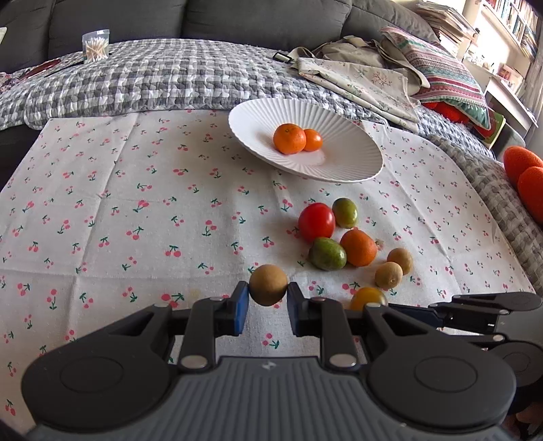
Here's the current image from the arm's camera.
which one closer to camera, the cherry-print cloth at (136, 204) or the grey checked quilt at (153, 78)?
Answer: the cherry-print cloth
For this image, determine the depth of the round brown fruit at (268, 284).
Answer: 144 mm
How far does the point at (275, 259) lie from the point of view of this shot?
Answer: 221 mm
Please report the distance between the lens and the point at (147, 34).
Answer: 594 mm
How far away from the viewer does the point at (353, 320) sit?
Answer: 93 mm
Okay, the point at (366, 36) versus the point at (394, 55): which one's closer to the camera?
Answer: the point at (394, 55)
depth of the point at (300, 172)
Answer: 271 mm
